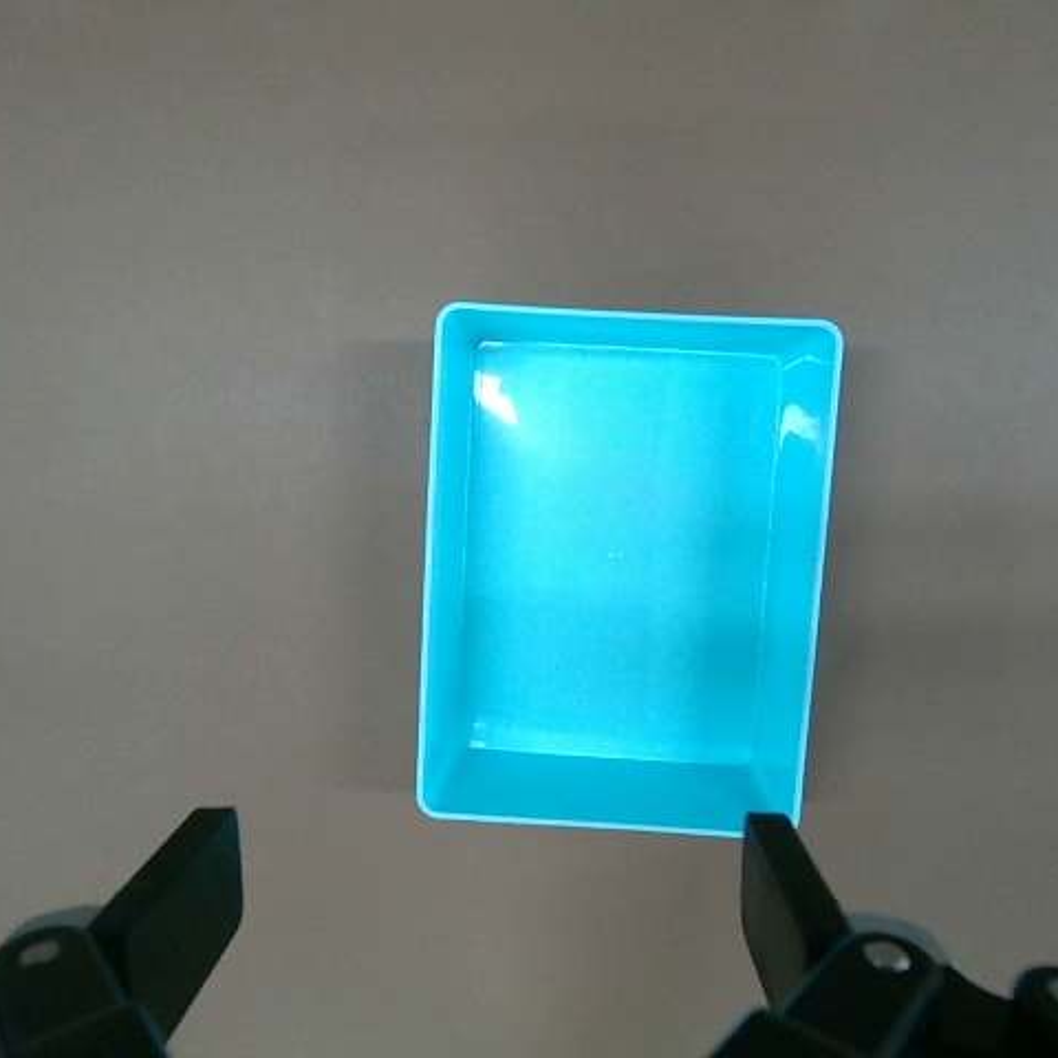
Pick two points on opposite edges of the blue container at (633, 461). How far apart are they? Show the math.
Physical size ≈ 32.6 cm
Opposite edges: (615, 825), (639, 314)
Size in the image = √((639 - 615)² + (825 - 314)²) = 512 px
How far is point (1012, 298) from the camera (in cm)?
59.4
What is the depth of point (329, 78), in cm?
59.4
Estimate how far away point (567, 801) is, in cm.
57.0
